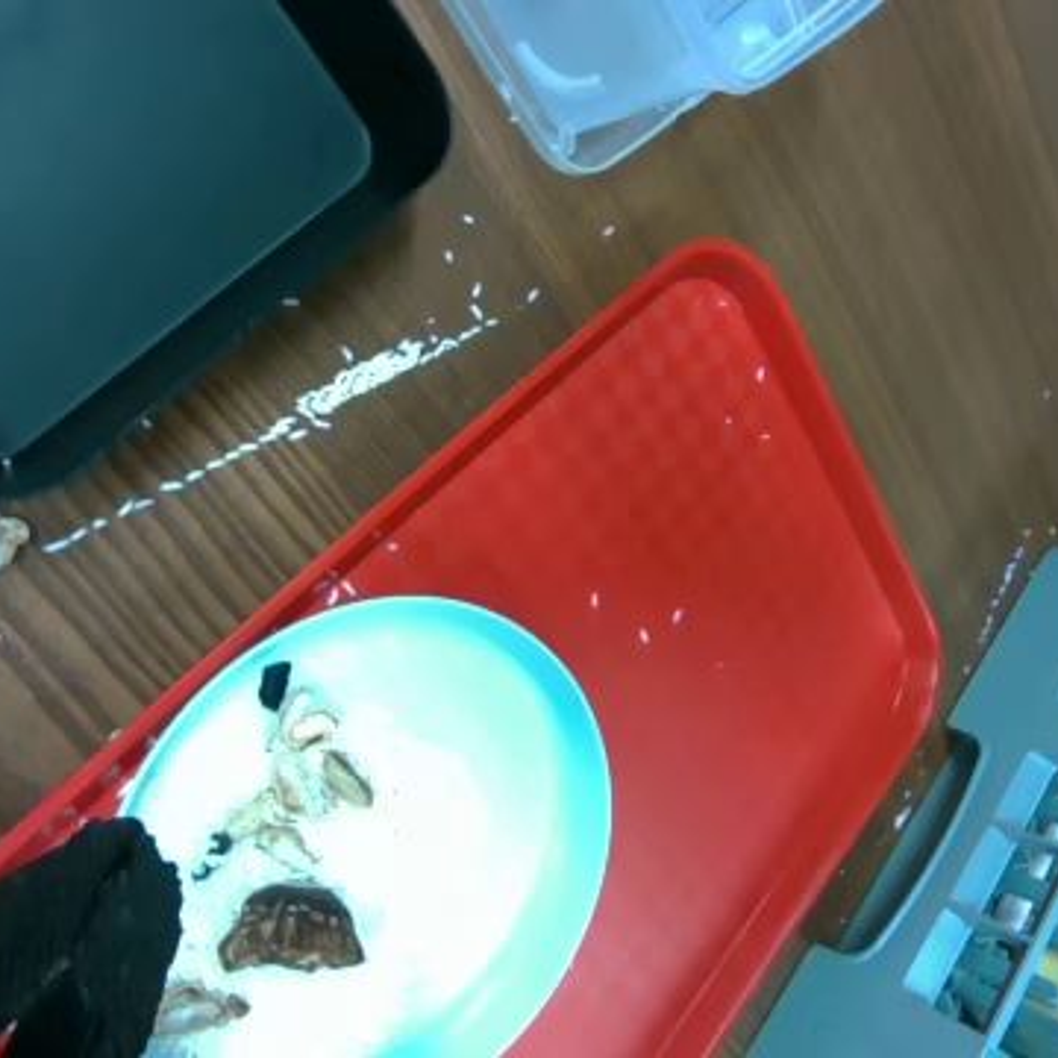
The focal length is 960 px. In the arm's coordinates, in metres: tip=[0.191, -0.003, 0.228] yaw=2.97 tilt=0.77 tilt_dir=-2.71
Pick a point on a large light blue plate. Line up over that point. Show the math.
Large light blue plate: pixel (430, 662)
Where the gripper would land: (120, 605)
Error right in the picture ≈ 0.098 m
Error up in the picture ≈ -0.027 m
Picture right, in the arm's axes = (cos(yaw), sin(yaw)) = (cos(2.97), sin(2.97)) = (-0.985, 0.171)
Picture up, in the arm's axes = (-sin(yaw), cos(yaw)) = (-0.171, -0.985)
Move = error right × picture right + error up × picture up = 0.098 × (-0.985, 0.171) + (-0.027) × (-0.171, -0.985) = (-0.092, 0.043) m
New position = tip + move = (0.191, -0.003) + (-0.092, 0.043) = (0.099, 0.040) m
Distance to move = √((-0.092)² + 0.043²) = 0.102 m
Lined up before moving (within 0.02 m)? 0.102 ≥ 0.02, so no
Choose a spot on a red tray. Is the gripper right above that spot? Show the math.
Red tray: pixel (645, 509)
Where the gripper would land: (120, 605)
Error right in the picture ≈ 0.202 m
Error up in the picture ≈ 0.027 m
Picture right, in the arm's axes = (cos(yaw), sin(yaw)) = (cos(2.97), sin(2.97)) = (-0.985, 0.171)
Picture up, in the arm's axes = (-sin(yaw), cos(yaw)) = (-0.171, -0.985)
Move = error right × picture right + error up × picture up = 0.202 × (-0.985, 0.171) + 0.027 × (-0.171, -0.985) = (-0.204, 0.008) m
New position = tip + move = (0.191, -0.003) + (-0.204, 0.008) = (-0.013, 0.005) m
Distance to move = √((-0.204)² + 0.008²) = 0.204 m
Lined up (within 0.02 m)? 0.204 ≥ 0.02, so no
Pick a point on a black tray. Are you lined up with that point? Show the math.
Black tray: pixel (365, 45)
Where the gripper would land: (120, 605)
Error right in the picture ≈ 0.068 m
Error up in the picture ≈ 0.175 m
Picture right, in the arm's axes = (cos(yaw), sin(yaw)) = (cos(2.97), sin(2.97)) = (-0.985, 0.171)
Picture up, in the arm's axes = (-sin(yaw), cos(yaw)) = (-0.171, -0.985)
Move = error right × picture right + error up × picture up = 0.068 × (-0.985, 0.171) + 0.175 × (-0.171, -0.985) = (-0.097, -0.161) m
New position = tip + move = (0.191, -0.003) + (-0.097, -0.161) = (0.094, -0.164) m
Distance to move = √((-0.097)² + (-0.161)²) = 0.188 m
Lined up (within 0.02 m)? 0.188 ≥ 0.02, so no
